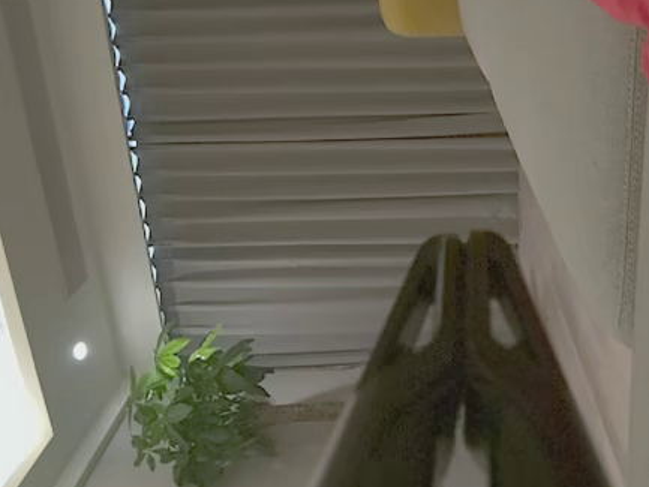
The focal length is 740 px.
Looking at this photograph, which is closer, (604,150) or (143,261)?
(604,150)

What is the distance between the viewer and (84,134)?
3938 mm

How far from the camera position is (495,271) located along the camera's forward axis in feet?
0.302

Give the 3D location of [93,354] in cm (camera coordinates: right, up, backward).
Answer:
(-118.8, -57.5, -419.2)

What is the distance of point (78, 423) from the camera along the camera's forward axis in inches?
159.19

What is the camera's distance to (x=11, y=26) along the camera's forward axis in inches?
134.98

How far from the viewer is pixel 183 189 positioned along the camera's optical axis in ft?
13.316

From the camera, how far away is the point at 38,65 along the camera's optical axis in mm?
3643

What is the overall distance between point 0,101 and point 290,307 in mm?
1774

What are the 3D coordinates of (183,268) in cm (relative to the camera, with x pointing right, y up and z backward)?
(-75.1, -13.3, -425.8)

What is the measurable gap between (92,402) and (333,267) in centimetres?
143.4

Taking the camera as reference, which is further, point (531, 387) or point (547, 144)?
point (547, 144)

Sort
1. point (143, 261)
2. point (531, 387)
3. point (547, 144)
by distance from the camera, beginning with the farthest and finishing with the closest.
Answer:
point (143, 261) → point (547, 144) → point (531, 387)

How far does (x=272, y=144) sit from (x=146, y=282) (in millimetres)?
1063

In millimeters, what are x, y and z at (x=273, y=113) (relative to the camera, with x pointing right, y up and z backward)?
(-250, 665, -3813)

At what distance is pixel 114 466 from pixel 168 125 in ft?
5.592

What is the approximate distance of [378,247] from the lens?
4.058 meters

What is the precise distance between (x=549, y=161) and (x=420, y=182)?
10.321 feet

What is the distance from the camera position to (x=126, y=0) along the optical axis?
368.2 cm

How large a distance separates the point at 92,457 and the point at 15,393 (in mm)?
542

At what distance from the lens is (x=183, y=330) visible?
4419 mm

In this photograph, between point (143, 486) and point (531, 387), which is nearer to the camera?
point (531, 387)

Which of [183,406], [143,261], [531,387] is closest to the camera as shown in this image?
[531,387]
